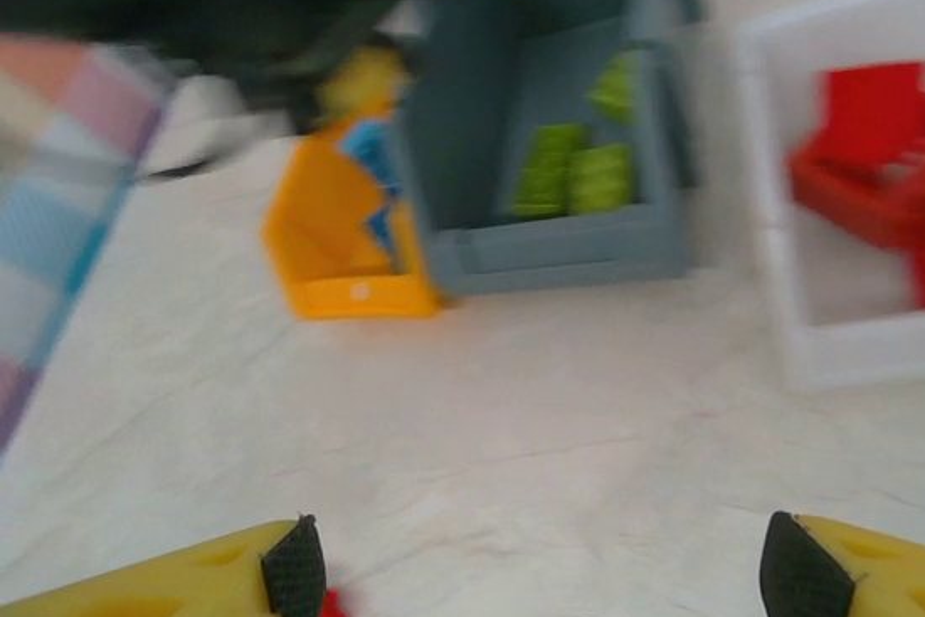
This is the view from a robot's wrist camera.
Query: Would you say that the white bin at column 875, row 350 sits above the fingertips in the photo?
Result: Yes
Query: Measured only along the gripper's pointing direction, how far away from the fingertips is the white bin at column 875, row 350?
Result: 17.3 cm
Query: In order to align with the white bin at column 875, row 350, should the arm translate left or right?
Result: Right
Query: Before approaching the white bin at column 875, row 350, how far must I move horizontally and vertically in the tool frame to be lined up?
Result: Right 14.3 cm, down 6.8 cm
